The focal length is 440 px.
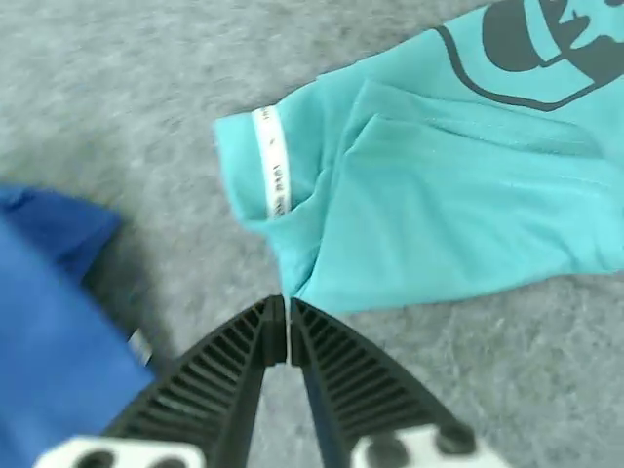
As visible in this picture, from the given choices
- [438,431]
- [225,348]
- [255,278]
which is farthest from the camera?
[255,278]

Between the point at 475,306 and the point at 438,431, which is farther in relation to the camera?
the point at 475,306

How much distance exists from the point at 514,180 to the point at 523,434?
122 mm

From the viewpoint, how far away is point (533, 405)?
0.701 ft

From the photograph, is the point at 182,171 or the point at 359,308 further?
the point at 182,171

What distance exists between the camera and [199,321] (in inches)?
8.83

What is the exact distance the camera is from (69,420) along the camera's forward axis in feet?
0.60

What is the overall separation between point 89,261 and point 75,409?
2.62 inches

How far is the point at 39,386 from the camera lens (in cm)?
17.5

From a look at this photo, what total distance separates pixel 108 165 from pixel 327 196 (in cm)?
11.7

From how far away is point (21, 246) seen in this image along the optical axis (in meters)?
0.16

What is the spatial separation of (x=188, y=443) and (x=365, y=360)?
4.2 cm

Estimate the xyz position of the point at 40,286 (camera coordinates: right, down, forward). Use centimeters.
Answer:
(-10.1, 1.9, 16.6)

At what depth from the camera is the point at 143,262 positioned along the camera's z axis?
22.6 centimetres

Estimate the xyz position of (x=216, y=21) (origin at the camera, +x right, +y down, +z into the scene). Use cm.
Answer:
(-4.7, -10.8, 22.4)

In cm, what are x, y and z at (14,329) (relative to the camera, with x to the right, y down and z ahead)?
(-11.0, 3.5, 16.4)

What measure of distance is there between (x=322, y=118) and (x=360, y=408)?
14.6 cm

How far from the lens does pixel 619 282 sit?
21.0 cm

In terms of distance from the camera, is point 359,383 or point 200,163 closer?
point 359,383

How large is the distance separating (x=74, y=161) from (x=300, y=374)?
16.0 centimetres

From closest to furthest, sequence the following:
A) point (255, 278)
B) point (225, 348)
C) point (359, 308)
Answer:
point (225, 348) < point (359, 308) < point (255, 278)

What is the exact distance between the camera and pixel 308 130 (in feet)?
0.66

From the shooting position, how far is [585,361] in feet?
0.69
